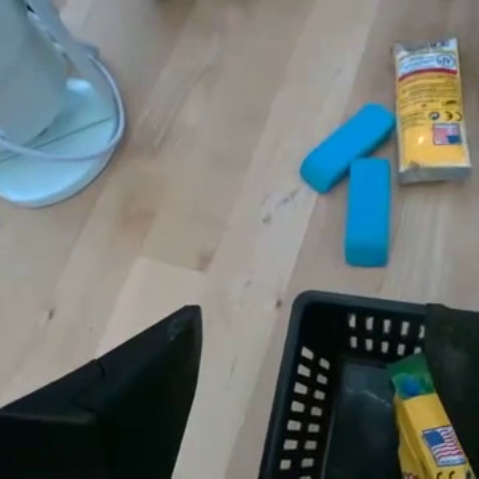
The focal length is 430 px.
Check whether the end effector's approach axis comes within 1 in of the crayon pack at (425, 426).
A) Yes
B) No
B
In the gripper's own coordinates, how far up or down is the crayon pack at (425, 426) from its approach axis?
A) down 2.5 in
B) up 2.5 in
A
